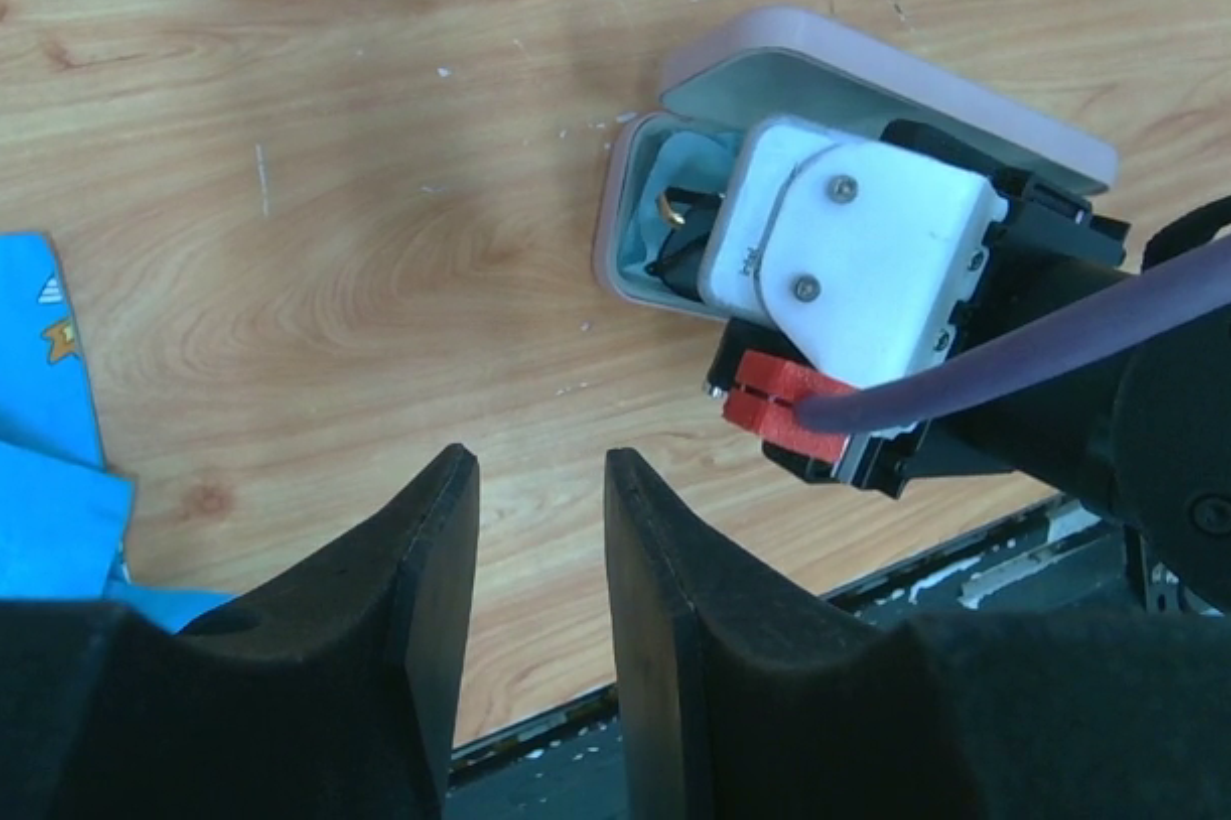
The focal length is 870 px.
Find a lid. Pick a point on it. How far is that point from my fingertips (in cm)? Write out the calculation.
Where the fingertips would meet: at (537, 454), depth: about 14.9 cm
Lid: at (784, 63), depth: about 25.6 cm
Forward = object depth - fingertip depth = 25.6 - 14.9 = 10.7 cm
Right of the fingertips: about 7.3 cm
Down from the fingertips: about -10.2 cm
Straight-line distance = sqrt(forward^2 + right^2 + down^2) = sqrt(10.7^2 + 7.3^2 + (-10.2)^2) = 16.5 cm
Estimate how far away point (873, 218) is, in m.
0.192
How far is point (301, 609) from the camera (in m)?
0.075
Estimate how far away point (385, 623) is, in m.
0.074
